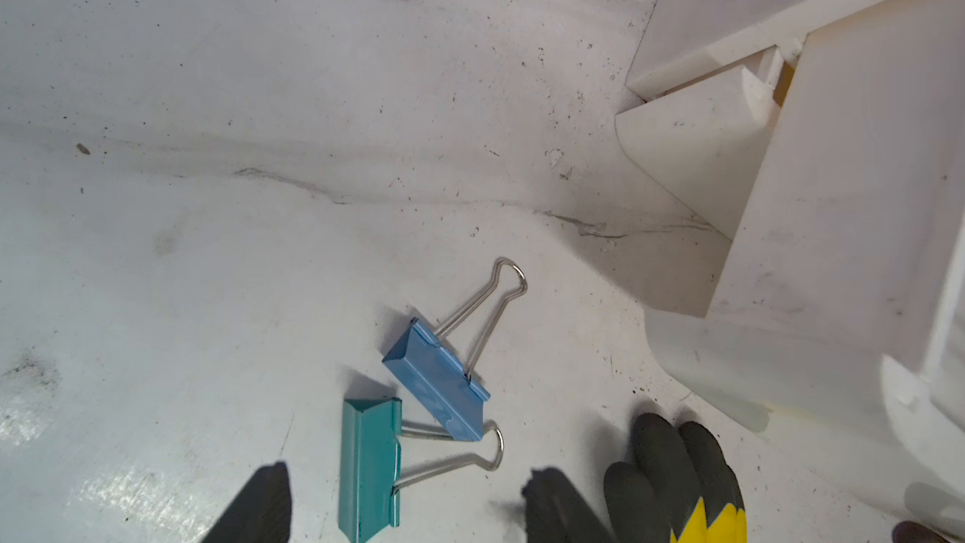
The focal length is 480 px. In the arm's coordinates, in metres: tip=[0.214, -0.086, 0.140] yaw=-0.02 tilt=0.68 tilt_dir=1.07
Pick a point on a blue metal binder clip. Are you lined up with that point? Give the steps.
Blue metal binder clip: at (429, 368)
Where the gripper would land if lowered straight down: (316, 378)
Gap right in the image ≈ 0.046 m
Gap up in the image ≈ 0.004 m
Image right, in the arm's axes = (cos(yaw), sin(yaw)) = (cos(-0.02), sin(-0.02)) = (1.000, -0.020)
Image up, in the arm's axes = (-sin(yaw), cos(yaw)) = (0.020, 1.000)
Move = gap right * image right + gap up * image up = 0.046 * (1.000, -0.020) + 0.004 * (0.020, 1.000) = (0.046, 0.003) m
Goal = tip + move = (0.214, -0.086) + (0.046, 0.003) = (0.260, -0.083) m
Length of the move = sqrt(0.046^2 + 0.003^2) = 0.046 m
Lined up (within 0.02 m)? 0.046 >= 0.02, so no
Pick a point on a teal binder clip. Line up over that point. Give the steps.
Teal binder clip: at (371, 419)
Where the gripper would land if lowered straight down: (316, 378)
Gap right in the image ≈ 0.020 m
Gap up in the image ≈ -0.015 m
Image right, in the arm's axes = (cos(yaw), sin(yaw)) = (cos(-0.02), sin(-0.02)) = (1.000, -0.020)
Image up, in the arm's axes = (-sin(yaw), cos(yaw)) = (0.020, 1.000)
Move = gap right * image right + gap up * image up = 0.020 * (1.000, -0.020) + (-0.015) * (0.020, 1.000) = (0.020, -0.015) m
Goal = tip + move = (0.214, -0.086) + (0.020, -0.015) = (0.234, -0.101) m
Length of the move = sqrt(0.020^2 + (-0.015)^2) = 0.025 m
Lined up before the move (within 0.02 m)? 0.025 >= 0.02, so no
